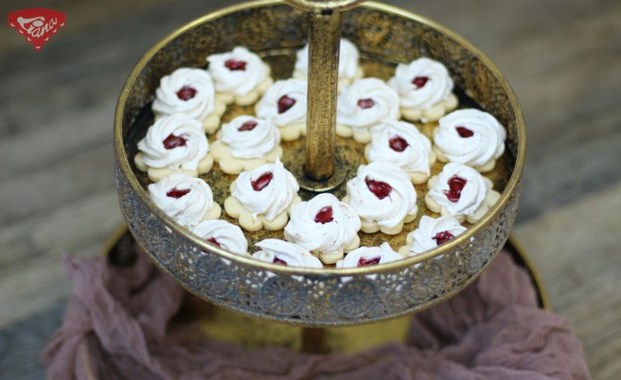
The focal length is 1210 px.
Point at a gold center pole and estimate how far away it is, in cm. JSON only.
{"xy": [322, 92], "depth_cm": 66.6}
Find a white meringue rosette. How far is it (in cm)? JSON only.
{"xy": [174, 148], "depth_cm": 70.5}
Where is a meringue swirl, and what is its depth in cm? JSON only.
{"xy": [325, 229], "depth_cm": 65.5}
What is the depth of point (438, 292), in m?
0.642
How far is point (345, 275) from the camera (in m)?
0.607
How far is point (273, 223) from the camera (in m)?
0.680
